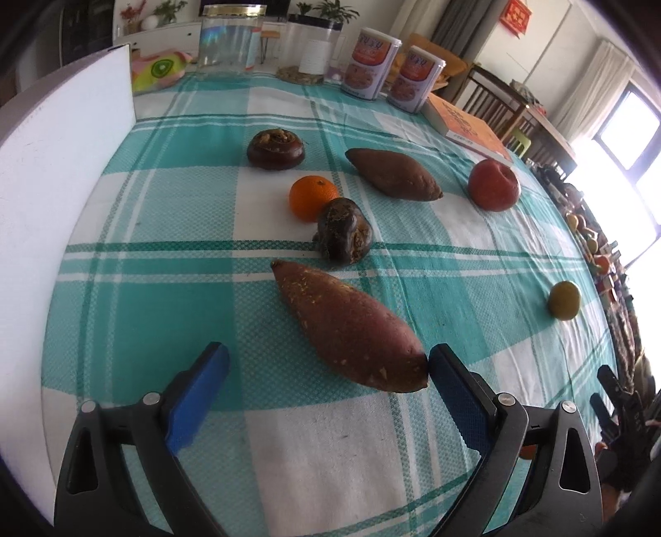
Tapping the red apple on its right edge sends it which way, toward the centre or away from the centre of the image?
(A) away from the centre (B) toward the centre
(B)
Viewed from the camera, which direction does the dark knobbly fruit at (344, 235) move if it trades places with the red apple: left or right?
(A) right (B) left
(A)
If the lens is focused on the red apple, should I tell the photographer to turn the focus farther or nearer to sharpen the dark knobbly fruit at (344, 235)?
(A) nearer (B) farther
(A)
